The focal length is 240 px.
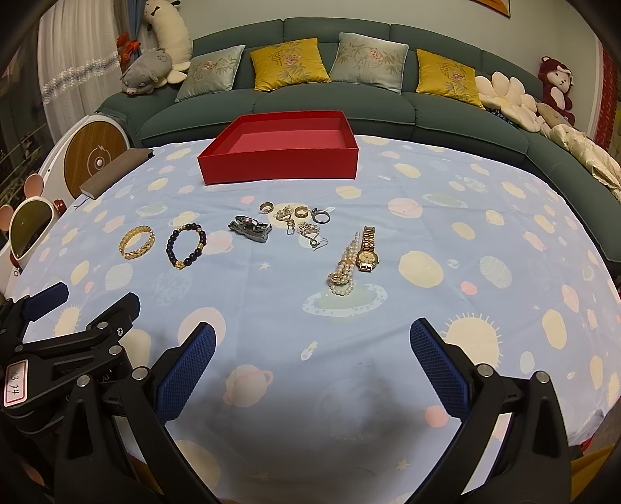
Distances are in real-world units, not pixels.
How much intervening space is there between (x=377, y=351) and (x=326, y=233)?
0.458 feet

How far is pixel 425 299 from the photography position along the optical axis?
0.197m

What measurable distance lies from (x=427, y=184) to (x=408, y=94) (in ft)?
3.264

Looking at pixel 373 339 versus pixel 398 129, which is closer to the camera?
pixel 373 339

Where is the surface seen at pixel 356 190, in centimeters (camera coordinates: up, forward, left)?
(8.5, 31.9, -6.4)

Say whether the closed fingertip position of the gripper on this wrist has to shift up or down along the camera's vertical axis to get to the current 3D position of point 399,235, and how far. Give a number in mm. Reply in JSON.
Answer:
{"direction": "up", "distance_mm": 54}

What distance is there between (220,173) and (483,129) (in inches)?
44.36

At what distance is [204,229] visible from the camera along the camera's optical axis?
0.273 metres

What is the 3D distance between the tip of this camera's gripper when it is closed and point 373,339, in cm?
7.4

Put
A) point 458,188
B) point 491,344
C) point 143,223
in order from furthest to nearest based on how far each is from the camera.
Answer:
point 458,188 → point 143,223 → point 491,344

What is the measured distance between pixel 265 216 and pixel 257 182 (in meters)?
0.087

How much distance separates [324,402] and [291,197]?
245 millimetres

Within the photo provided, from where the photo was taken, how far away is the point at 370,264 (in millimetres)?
224

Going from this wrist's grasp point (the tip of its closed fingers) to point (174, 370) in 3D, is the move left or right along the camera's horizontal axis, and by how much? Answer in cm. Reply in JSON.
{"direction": "left", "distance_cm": 4.9}

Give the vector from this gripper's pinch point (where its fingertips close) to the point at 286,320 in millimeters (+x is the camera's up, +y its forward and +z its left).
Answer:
(-20, 61, 21)

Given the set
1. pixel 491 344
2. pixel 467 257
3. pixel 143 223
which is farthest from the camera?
pixel 143 223

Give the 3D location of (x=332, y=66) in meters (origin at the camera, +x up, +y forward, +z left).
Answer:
(1.078, 1.084, -0.129)

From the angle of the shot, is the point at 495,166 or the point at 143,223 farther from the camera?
the point at 495,166

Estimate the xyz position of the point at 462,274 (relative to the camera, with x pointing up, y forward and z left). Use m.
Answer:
(-0.024, 0.214, -0.159)

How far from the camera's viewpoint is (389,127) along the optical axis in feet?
2.871

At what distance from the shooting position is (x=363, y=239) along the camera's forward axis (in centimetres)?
24.7

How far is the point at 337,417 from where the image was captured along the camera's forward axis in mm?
134

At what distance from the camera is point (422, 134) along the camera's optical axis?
0.863m

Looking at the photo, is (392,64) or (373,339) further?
(392,64)

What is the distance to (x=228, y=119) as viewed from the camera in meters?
0.909

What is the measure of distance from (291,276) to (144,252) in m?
0.194

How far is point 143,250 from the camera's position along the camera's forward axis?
0.818ft
